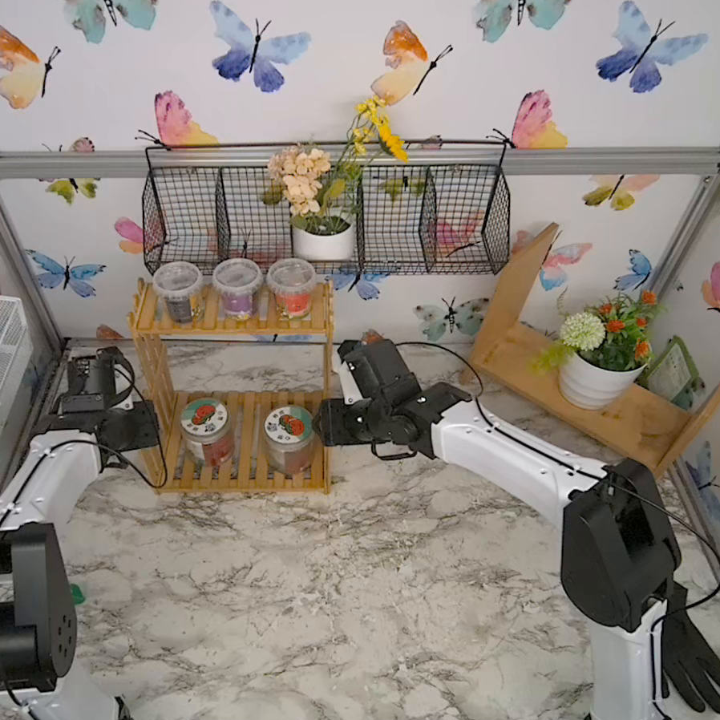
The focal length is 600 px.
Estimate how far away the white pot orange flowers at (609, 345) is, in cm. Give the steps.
True span ~ 14.0 cm
Edge pixels: (577, 313), (641, 377)
Span in pixels = sqrt((641 - 577)**2 + (377 - 313)**2) = 91 px
Depth = focal length * true span / span in pixels = 600 * 14.0 / 91 = 92.3 cm
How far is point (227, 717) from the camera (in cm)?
80.1
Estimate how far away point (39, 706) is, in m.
0.528
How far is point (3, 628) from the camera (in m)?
0.463
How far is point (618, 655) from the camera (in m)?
0.579
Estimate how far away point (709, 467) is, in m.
1.038
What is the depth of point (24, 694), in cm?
50.2
